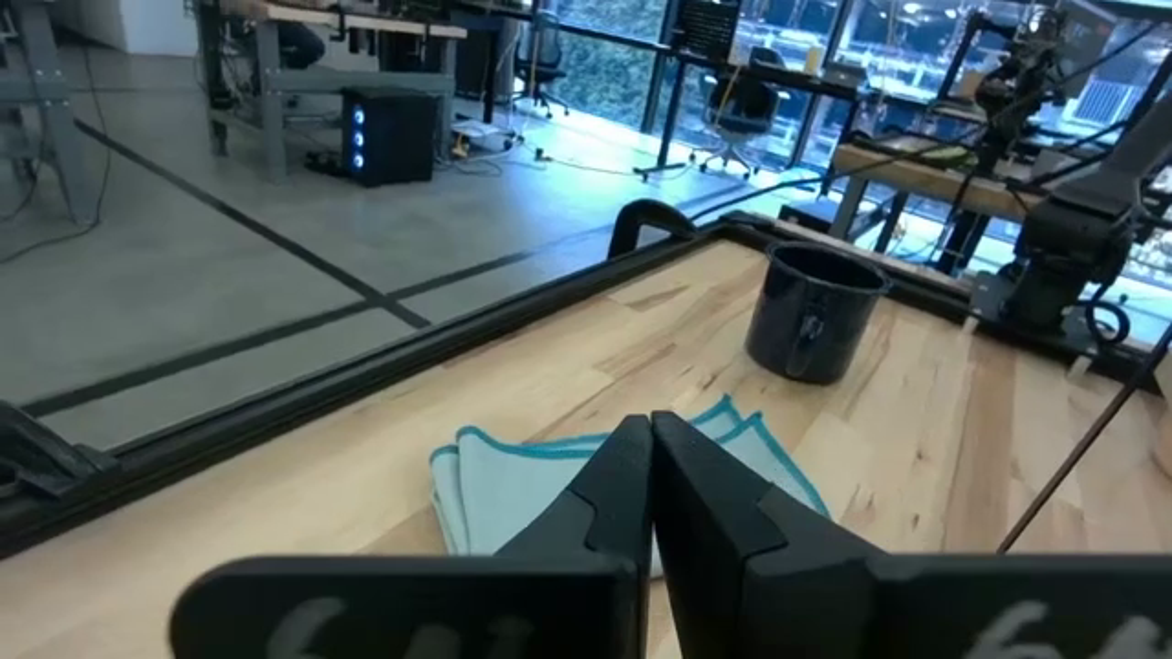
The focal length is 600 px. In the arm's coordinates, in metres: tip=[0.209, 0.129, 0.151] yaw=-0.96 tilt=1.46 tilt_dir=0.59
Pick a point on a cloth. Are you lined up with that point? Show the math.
Cloth: pixel (499, 478)
Spot straight below the gripper: below the picture
Gap right in the picture ~ -0.032 m
Gap up in the picture ~ 0.159 m
Picture right, in the arm's axes = (cos(yaw), sin(yaw)) = (cos(-0.96), sin(-0.96)) = (0.574, -0.819)
Picture up, in the arm's axes = (-sin(yaw), cos(yaw)) = (0.819, 0.574)
Move = gap right * picture right + gap up * picture up = -0.032 * (0.574, -0.819) + 0.159 * (0.819, 0.574) = (0.112, 0.117) m
New position = tip + move = (0.209, 0.129) + (0.112, 0.117) = (0.321, 0.246) m
Distance to move = sqrt(0.112**2 + 0.117**2) = 0.162 m
Lined up (within 0.02 m)? 0.162 >= 0.02, so no
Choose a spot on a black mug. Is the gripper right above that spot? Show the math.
Black mug: pixel (824, 290)
Spot straight below the gripper: below the picture
Gap right in the picture ~ 0.185 m
Gap up in the picture ~ 0.333 m
Picture right, in the arm's axes = (cos(yaw), sin(yaw)) = (cos(-0.96), sin(-0.96)) = (0.574, -0.819)
Picture up, in the arm's axes = (-sin(yaw), cos(yaw)) = (0.819, 0.574)
Move = gap right * picture right + gap up * picture up = 0.185 * (0.574, -0.819) + 0.333 * (0.819, 0.574) = (0.379, 0.040) m
New position = tip + move = (0.209, 0.129) + (0.379, 0.040) = (0.588, 0.169) m
Distance to move = sqrt(0.379**2 + 0.040**2) = 0.381 m
Lined up (within 0.02 m)? 0.381 >= 0.02, so no
